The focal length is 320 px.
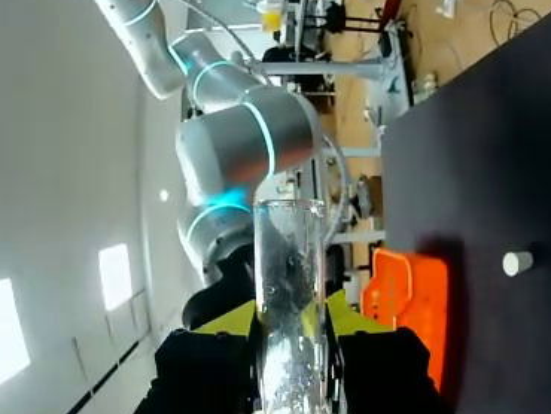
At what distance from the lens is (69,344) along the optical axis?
195.4cm

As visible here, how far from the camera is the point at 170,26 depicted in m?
4.372

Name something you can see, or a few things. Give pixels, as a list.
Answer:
- test tube [291, 259]

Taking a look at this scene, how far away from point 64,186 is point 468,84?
2.717 meters

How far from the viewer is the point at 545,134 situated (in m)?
0.197

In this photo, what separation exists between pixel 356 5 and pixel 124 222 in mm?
3540

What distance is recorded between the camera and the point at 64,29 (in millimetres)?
1900

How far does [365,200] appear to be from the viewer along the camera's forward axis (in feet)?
7.483

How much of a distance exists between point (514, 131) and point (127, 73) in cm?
392.6

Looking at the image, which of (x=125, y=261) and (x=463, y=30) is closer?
(x=463, y=30)

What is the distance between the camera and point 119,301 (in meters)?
2.934

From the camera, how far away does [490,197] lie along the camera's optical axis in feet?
0.959

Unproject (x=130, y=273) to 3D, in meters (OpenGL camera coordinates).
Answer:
(-1.654, -0.773, -3.295)

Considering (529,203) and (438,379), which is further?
(438,379)

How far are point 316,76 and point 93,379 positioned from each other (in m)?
4.783

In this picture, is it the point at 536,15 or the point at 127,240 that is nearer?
the point at 536,15

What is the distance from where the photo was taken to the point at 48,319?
70.06 inches

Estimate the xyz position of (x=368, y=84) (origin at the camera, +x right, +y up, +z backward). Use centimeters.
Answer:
(79.7, 105.1, -249.3)
